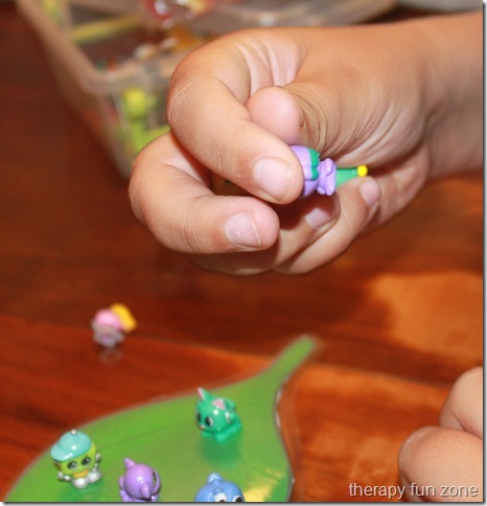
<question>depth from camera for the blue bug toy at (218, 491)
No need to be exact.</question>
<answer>34 cm</answer>
